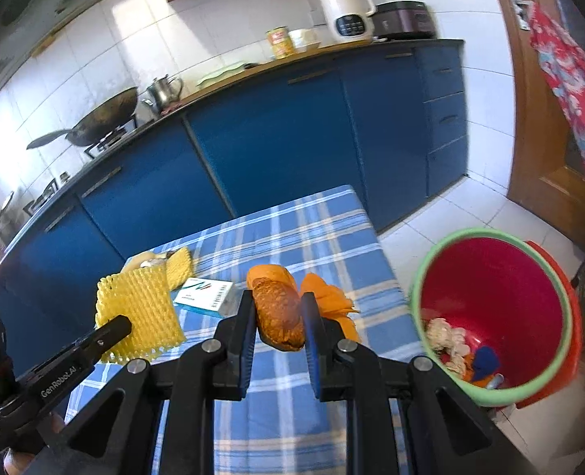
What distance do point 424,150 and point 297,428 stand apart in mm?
1099

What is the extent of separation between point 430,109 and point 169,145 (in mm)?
990

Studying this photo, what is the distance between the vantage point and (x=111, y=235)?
1.968 ft

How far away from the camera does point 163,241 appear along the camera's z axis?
0.685m

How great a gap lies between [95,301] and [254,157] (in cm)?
75.4

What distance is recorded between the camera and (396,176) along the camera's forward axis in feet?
3.073

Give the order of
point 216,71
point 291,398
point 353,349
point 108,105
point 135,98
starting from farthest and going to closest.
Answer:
point 216,71
point 135,98
point 108,105
point 291,398
point 353,349

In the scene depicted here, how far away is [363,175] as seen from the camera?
0.862 m

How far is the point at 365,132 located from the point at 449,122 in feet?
1.796

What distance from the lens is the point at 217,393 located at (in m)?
0.064

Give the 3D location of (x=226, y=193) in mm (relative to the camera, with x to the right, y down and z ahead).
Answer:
(-190, -127, 695)

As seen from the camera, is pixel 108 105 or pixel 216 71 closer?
pixel 108 105

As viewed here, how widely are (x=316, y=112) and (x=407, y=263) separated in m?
0.672

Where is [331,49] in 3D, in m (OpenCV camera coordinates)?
(0.122, -0.544, 0.567)

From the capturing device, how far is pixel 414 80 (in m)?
0.734

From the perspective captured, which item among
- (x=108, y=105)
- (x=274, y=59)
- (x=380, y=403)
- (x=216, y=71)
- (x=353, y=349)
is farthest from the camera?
(x=216, y=71)

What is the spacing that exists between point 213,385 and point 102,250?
77.6 cm

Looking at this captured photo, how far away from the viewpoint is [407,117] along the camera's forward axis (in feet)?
2.652

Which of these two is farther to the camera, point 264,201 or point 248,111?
point 264,201

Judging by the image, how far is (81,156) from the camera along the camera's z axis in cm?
80.4

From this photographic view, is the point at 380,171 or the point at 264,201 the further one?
the point at 380,171

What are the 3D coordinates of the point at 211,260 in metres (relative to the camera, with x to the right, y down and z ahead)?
(-0.138, 0.039, 0.410)

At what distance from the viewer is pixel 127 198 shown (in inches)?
22.67
